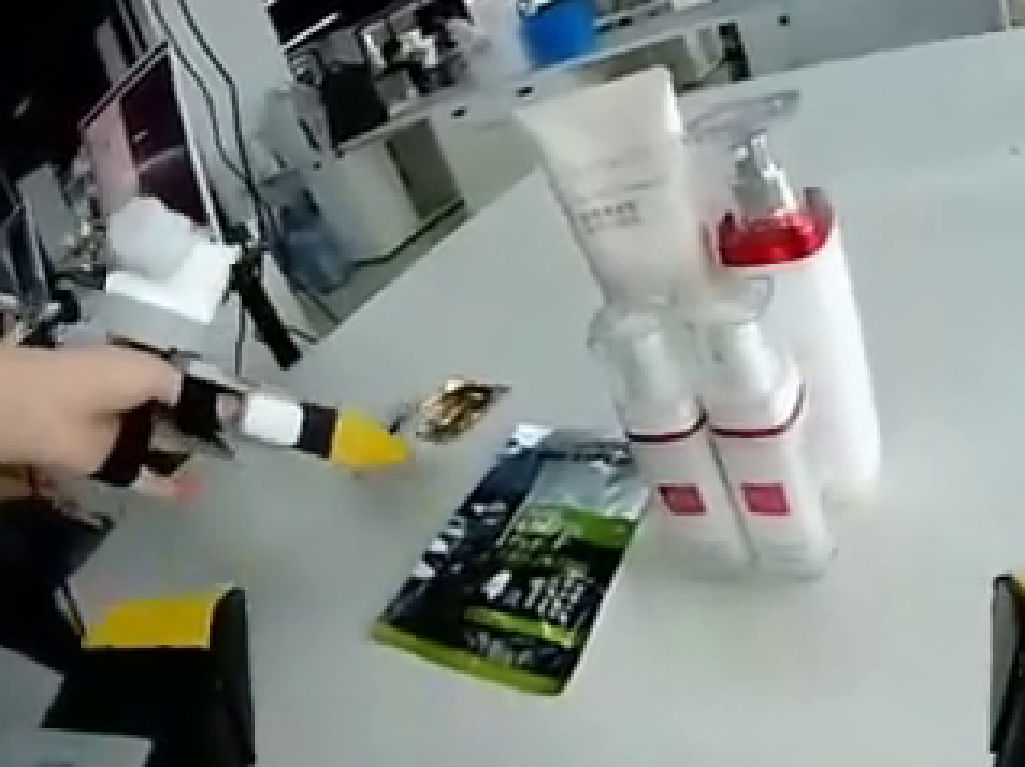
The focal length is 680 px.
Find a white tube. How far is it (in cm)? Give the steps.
Pixel: (610, 143)
Endpoints: (566, 212), (687, 176)
Size in pixels = √((687 - 566)² + (212 - 176)²) = 126 px
Physical size ≈ 4.7 cm
Distance from the camera = focal length · physical size / size in pixels = 680 · 4.7 / 126 = 25.4 cm
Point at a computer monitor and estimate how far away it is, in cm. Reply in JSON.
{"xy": [140, 130], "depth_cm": 62.8}
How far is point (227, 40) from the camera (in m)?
3.67
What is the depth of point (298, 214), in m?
3.63
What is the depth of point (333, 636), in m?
0.29
